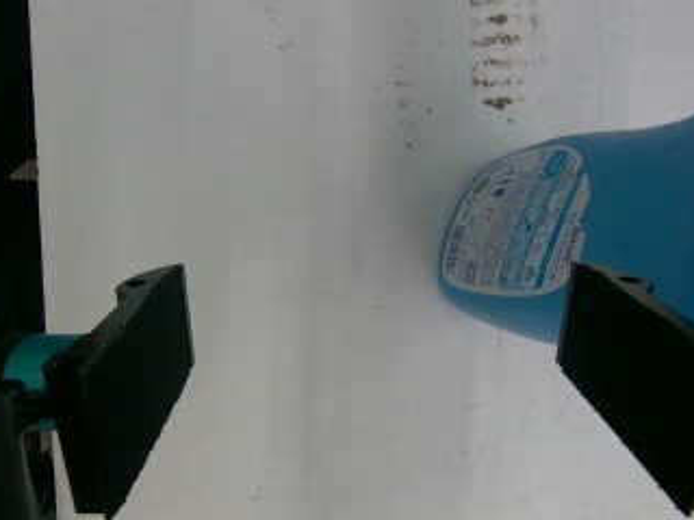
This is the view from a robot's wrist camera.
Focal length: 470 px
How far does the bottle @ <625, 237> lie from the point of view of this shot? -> 14.1cm
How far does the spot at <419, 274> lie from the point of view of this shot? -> 25.7cm
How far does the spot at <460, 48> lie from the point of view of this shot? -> 25.4cm
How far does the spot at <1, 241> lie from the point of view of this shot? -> 31.4cm
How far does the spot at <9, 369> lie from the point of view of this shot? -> 7.0cm
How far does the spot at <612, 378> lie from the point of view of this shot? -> 8.8cm
